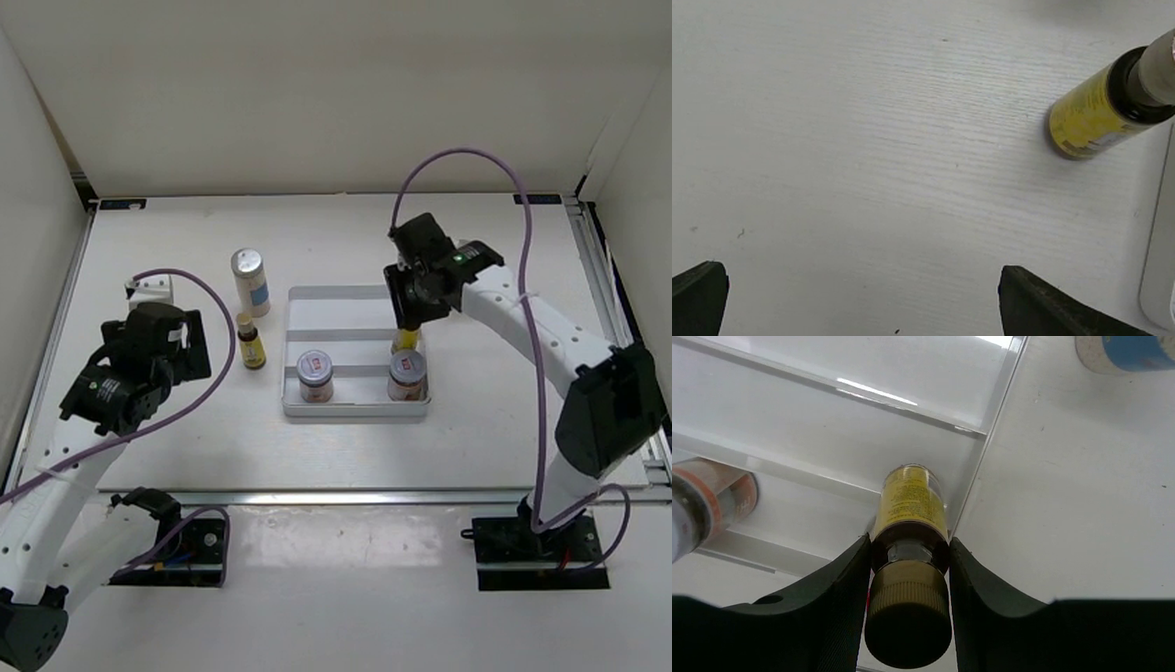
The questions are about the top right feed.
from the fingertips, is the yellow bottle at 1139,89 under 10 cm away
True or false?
false
